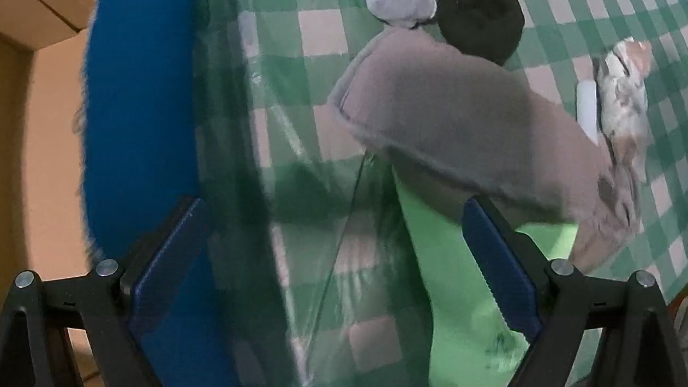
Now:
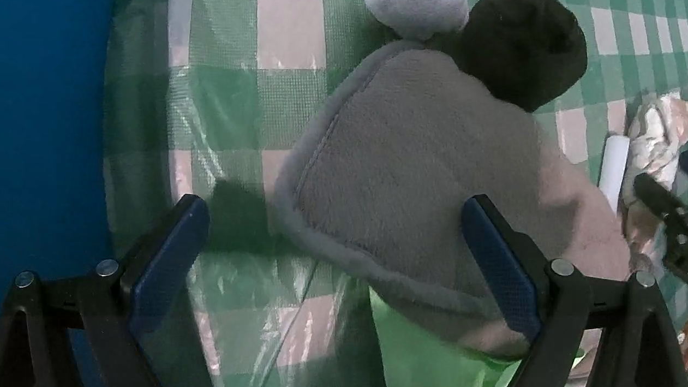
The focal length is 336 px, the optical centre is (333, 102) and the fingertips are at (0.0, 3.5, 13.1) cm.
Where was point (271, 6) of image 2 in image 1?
[307, 17]
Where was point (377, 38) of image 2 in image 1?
[379, 31]
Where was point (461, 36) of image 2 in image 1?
[435, 20]
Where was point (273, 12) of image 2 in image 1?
[309, 20]
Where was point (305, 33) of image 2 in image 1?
[332, 31]
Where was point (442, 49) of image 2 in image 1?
[423, 29]
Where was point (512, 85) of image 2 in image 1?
[474, 45]
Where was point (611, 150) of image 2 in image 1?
[582, 94]
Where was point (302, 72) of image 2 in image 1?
[333, 55]
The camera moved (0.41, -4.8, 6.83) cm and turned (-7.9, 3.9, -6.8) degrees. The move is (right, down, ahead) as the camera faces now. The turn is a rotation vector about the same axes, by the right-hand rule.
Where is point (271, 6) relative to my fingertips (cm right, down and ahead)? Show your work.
Match in image 1: (307, 17)
Lens distortion: small
Corrected for the turn = (307, 17) rotated by (7.9, -3.9, 6.8) degrees = (296, -39)
Parallax in y = -39 - 6 = -45 px
Pixels from centre = -39 - 102 = -141 px
Depth = (focal length · move down - pixels from centre · move ahead) / parallax = (336 · (-4.8) - (-141) · 6.83) / (-45) = (-1612.8 - (-963.03)) / (-45) = -649.77 / (-45) = 14.4 cm
Right of the camera ≈ -2.8 cm
Down from the camera ≈ -4.3 cm
Offset = (right, down, depth) - fingertips = (-2.8, -4.3, 14.4) - (0.0, 3.5, 13.1) = (-2.8, -7.8, 1.3) cm
Is that point where the fingertips would close? no
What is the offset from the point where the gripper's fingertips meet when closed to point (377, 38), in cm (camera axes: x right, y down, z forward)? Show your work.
Match in image 1: (379, 31)
Lens distortion: small
Corrected for the turn = (379, 31) rotated by (7.9, -3.9, 6.8) degrees = (368, -13)
Parallax in y = -13 - 38 = -51 px
Pixels from centre = -13 - 102 = -115 px
Depth = (focal length · move down - pixels from centre · move ahead) / parallax = (336 · (-4.8) - (-115) · 6.83) / (-51) = (-1612.8 - (-785.45)) / (-51) = -827.35 / (-51) = 16.2 cm
Right of the camera = (x - centre x) · depth / focal length = (377 - 333) · 16.2 / 336 = 2.1 cm
Down from the camera = (y - centre y) · depth / focal length = (38 - 102) · 16.2 / 336 = -3.1 cm
Offset = (right, down, depth) - fingertips = (2.1, -3.1, 16.2) - (0.0, 3.5, 13.1) = (2.1, -6.6, 3.1) cm
Is that point where the fingertips would close? no
